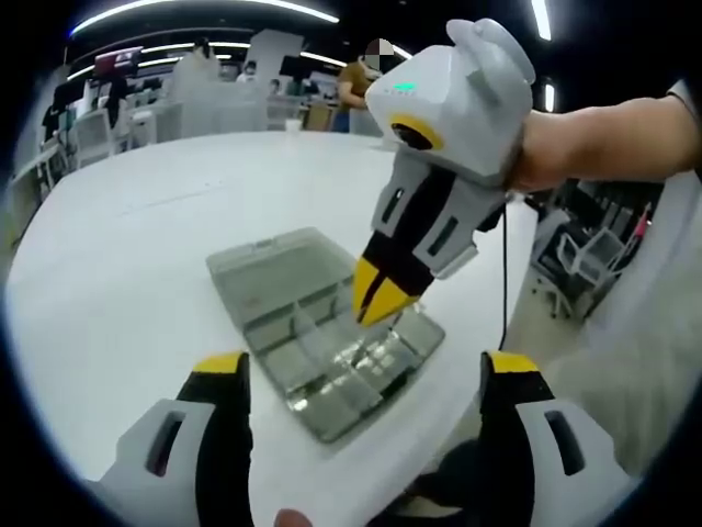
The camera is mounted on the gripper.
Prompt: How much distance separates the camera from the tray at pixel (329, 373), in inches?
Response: approx. 8.1 inches

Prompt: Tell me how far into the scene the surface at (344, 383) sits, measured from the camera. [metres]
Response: approx. 0.195 metres

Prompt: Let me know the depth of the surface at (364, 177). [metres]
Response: approx. 0.680 metres

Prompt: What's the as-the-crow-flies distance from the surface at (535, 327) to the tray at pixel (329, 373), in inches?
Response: approx. 85.5 inches

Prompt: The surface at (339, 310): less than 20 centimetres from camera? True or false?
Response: false

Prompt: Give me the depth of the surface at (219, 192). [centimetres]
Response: approx. 41.1 centimetres

